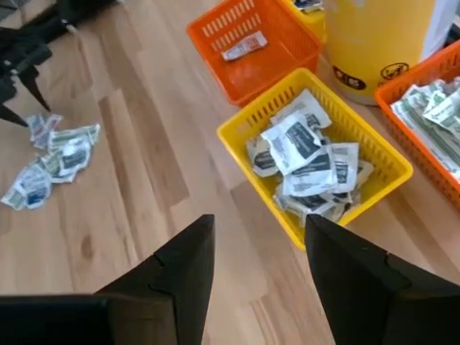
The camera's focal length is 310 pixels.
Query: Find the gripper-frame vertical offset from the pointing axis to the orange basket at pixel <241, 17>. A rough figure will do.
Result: 11 centimetres up
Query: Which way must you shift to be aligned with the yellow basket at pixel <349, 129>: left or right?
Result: right
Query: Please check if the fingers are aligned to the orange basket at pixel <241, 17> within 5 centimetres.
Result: no
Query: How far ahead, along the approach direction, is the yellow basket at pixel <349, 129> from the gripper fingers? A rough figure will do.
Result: around 20 centimetres
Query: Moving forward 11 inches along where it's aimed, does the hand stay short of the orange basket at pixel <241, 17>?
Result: yes
